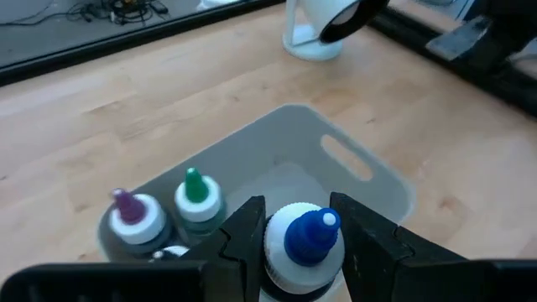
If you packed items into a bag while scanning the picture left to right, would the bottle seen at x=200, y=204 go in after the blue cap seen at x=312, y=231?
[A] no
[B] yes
[A] no
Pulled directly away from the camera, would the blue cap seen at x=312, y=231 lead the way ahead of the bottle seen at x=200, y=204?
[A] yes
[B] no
[B] no
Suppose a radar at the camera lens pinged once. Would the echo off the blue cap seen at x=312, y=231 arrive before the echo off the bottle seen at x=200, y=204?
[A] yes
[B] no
[A] yes
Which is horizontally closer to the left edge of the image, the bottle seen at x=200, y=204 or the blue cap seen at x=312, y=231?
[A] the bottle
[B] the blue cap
[A] the bottle
